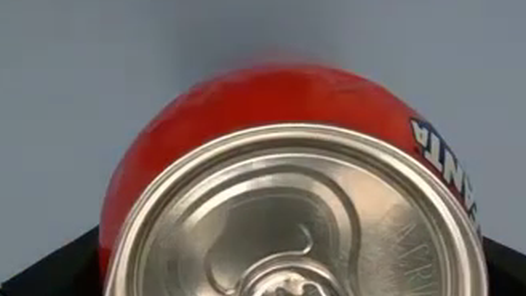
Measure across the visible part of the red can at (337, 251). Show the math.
Real size ≈ 5.8 cm
Opposite edges: (101, 255), (480, 249)
Size in the image = √((480 - 101)² + (255 - 249)²) = 379 px
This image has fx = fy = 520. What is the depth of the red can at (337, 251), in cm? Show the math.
Depth = focal length · real size / size in the image = 520 · 5.8 / 379 = 8.0 cm
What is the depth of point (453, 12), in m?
0.235
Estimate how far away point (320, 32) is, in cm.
24.0
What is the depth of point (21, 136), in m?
0.266
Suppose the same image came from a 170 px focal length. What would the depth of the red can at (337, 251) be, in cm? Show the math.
Depth = focal length · real size / size in the image = 170 · 5.8 / 379 = 2.6 cm
